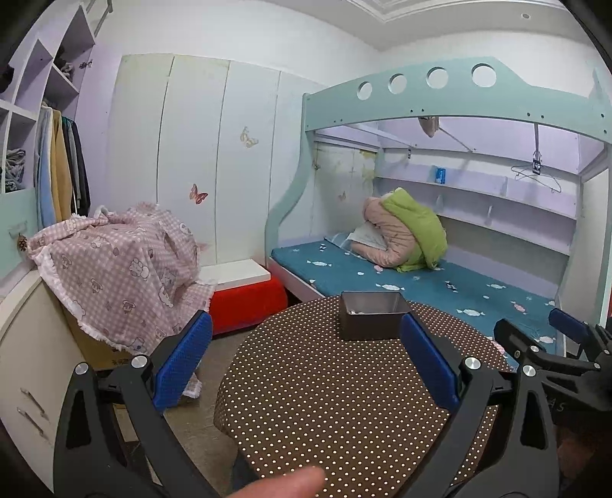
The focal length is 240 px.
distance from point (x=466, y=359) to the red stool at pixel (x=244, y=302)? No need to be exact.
I get 140 cm.
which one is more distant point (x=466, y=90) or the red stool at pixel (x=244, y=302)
The farther one is the red stool at pixel (x=244, y=302).
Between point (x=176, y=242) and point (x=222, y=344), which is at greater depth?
Point (x=222, y=344) is farther.
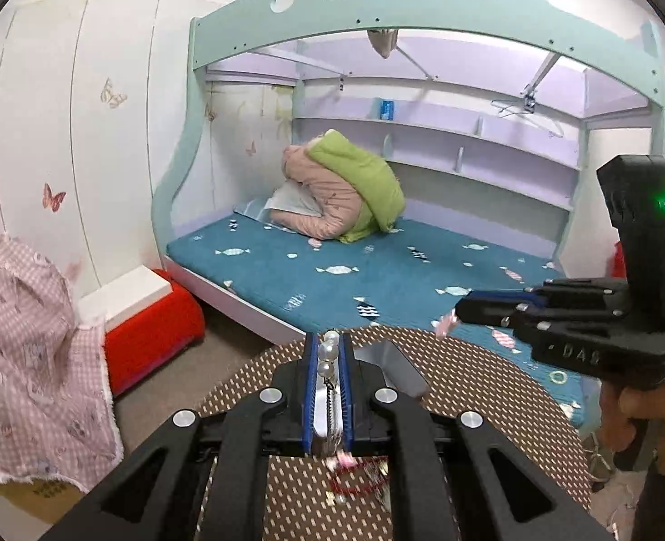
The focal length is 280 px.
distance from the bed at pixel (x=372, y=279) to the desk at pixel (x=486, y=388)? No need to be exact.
I get 80 cm.
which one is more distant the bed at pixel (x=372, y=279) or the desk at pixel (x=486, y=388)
The farther one is the bed.
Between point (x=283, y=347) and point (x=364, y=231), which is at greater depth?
Point (x=364, y=231) is farther.
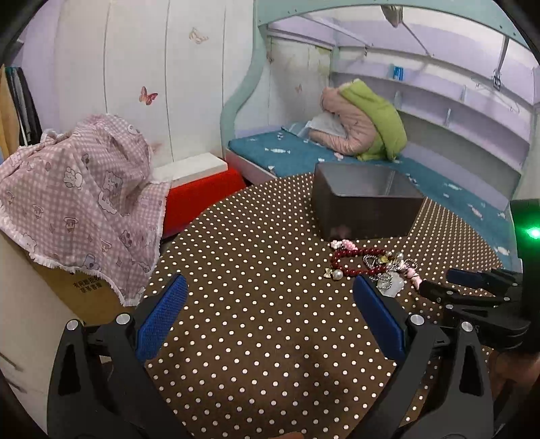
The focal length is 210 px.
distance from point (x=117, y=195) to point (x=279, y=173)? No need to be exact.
I get 77 cm.
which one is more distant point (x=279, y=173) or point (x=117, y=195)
The farther one is point (x=279, y=173).
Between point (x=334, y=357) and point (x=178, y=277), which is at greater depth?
Point (x=334, y=357) is farther.
